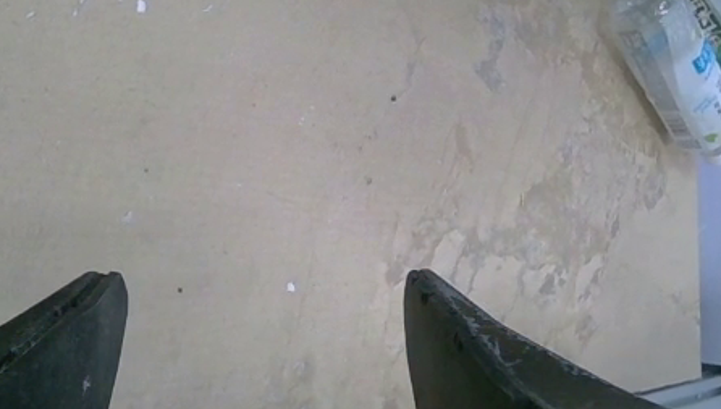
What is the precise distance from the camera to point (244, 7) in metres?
0.36

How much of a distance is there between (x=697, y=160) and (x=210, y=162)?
1.907 ft

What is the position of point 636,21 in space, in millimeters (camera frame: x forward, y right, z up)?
(622, 238, 160)

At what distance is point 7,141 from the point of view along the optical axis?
277mm

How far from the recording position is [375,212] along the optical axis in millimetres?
425

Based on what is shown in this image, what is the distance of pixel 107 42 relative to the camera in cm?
30.8

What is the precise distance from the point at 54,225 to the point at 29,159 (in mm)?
30

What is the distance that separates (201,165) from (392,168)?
136 mm

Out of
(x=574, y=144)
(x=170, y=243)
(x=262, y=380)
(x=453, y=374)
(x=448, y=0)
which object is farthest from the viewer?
(x=574, y=144)

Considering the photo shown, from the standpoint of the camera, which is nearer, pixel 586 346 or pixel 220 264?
pixel 220 264

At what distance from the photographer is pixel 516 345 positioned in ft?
0.34

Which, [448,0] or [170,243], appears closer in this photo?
[170,243]

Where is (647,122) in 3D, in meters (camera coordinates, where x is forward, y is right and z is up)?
(0.674, 0.266, 0.078)

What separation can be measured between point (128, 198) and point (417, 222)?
0.651 ft

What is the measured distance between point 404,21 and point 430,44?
0.091ft

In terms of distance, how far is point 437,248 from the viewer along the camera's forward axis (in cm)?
46.3

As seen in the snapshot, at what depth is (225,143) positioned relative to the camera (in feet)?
1.15

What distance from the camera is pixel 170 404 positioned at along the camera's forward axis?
0.33m

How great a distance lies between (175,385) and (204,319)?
34 mm

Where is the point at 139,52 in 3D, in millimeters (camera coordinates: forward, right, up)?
(319, -105, 72)

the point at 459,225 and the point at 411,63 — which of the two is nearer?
the point at 411,63

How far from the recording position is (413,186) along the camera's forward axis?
449 millimetres

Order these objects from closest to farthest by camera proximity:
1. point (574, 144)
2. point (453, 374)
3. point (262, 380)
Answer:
point (453, 374)
point (262, 380)
point (574, 144)
